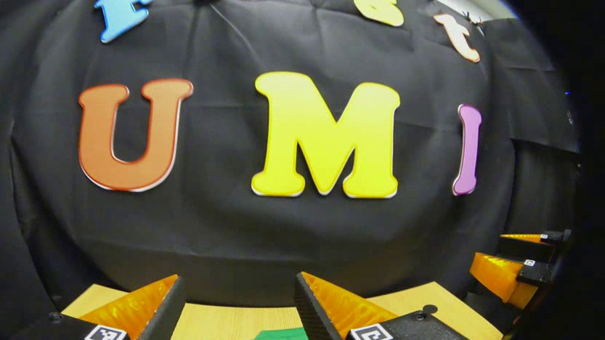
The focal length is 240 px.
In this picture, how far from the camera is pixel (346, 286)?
51.8 cm
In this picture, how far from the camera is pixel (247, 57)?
44.8 cm
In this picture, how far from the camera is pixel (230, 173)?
44.2 cm
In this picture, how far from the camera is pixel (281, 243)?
46.6 cm
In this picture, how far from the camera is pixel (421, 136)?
55.6 cm
